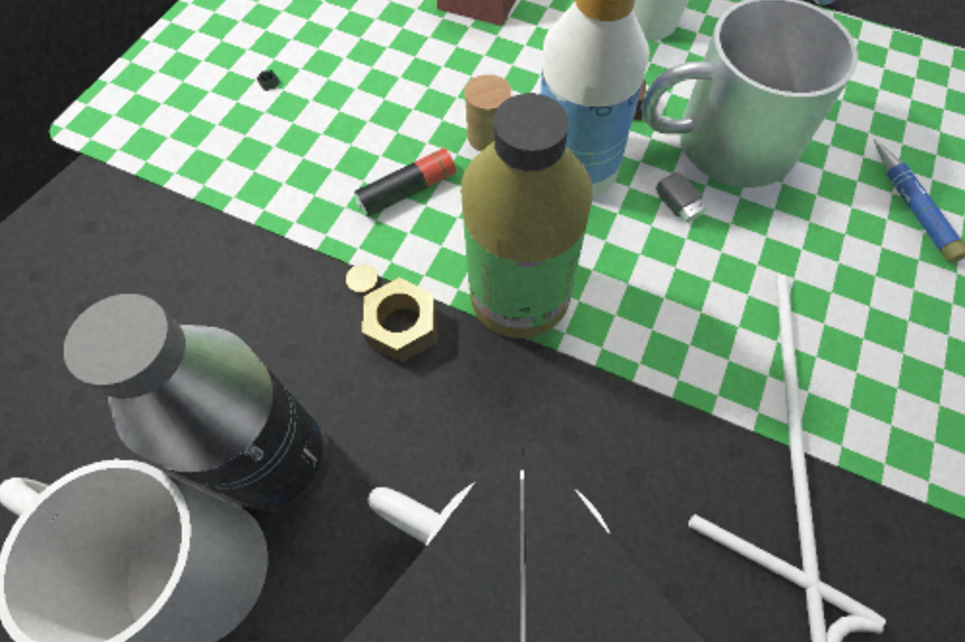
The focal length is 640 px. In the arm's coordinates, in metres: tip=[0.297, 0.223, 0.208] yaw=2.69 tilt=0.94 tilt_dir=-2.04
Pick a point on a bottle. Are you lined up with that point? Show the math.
Bottle: at (198, 403)
Where the gripper would land if it went straight down: (507, 565)
Error right in the picture ≈ -0.106 m
Error up in the picture ≈ 0.041 m
Picture right, in the arm's axes = (cos(yaw), sin(yaw)) = (cos(2.69), sin(2.69)) = (-0.900, 0.436)
Picture up, in the arm's axes = (-sin(yaw), cos(yaw)) = (-0.436, -0.900)
Move = error right × picture right + error up × picture up = -0.106 × (-0.900, 0.436) + 0.041 × (-0.436, -0.900) = (0.078, -0.083) m
Target = tip + move = (0.297, 0.223) + (0.078, -0.083) = (0.375, 0.140) m
Length of the move = √(0.078² + (-0.083)²) = 0.114 m
Lined up (within 0.02 m)? 0.114 ≥ 0.02, so no
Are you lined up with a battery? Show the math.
Battery: at (405, 182)
Where the gripper would land if it went straight down: (507, 565)
Error right in the picture ≈ -0.065 m
Error up in the picture ≈ 0.219 m
Picture right, in the arm's axes = (cos(yaw), sin(yaw)) = (cos(2.69), sin(2.69)) = (-0.900, 0.436)
Picture up, in the arm's axes = (-sin(yaw), cos(yaw)) = (-0.436, -0.900)
Move = error right × picture right + error up × picture up = -0.065 × (-0.900, 0.436) + 0.219 × (-0.436, -0.900) = (-0.037, -0.225) m
Target = tip + move = (0.297, 0.223) + (-0.037, -0.225) = (0.260, -0.002) m
Length of the move = √((-0.037)² + (-0.225)²) = 0.228 m
Lined up (within 0.02 m)? 0.228 ≥ 0.02, so no
